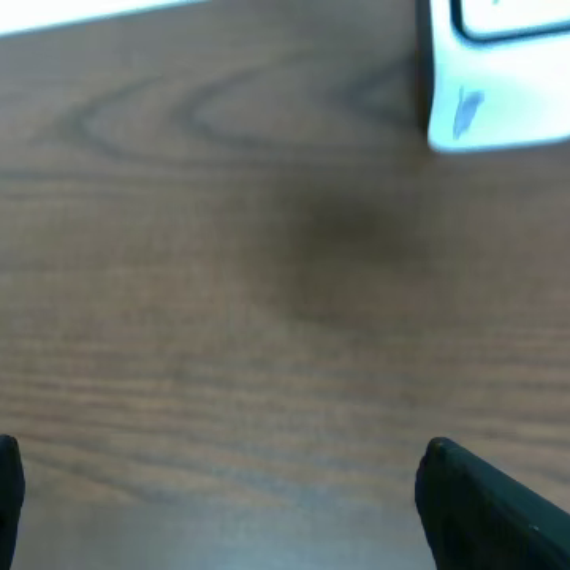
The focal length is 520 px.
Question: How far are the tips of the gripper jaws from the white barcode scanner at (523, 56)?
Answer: 10.2 in

